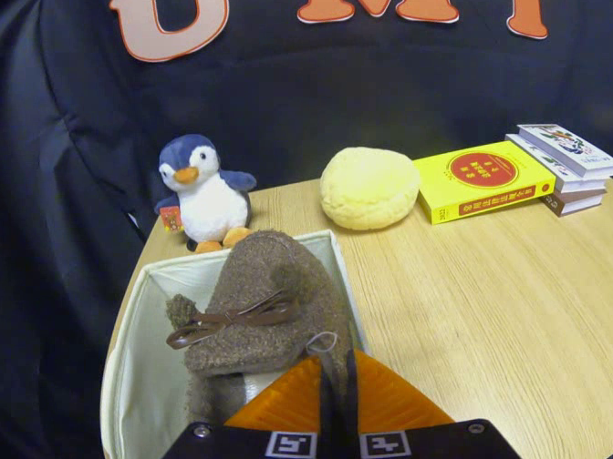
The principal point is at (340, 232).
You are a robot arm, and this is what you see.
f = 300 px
Estimate the offset from the camera to the yellow book in cm, expressed along x right, y up, z backward.
(26.6, 11.6, -50.7)
Determine the 3D coordinates of the plush penguin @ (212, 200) in the camera frame, defined as x right, y up, z backward, and express them in cm.
(-21.0, 5.8, -45.4)
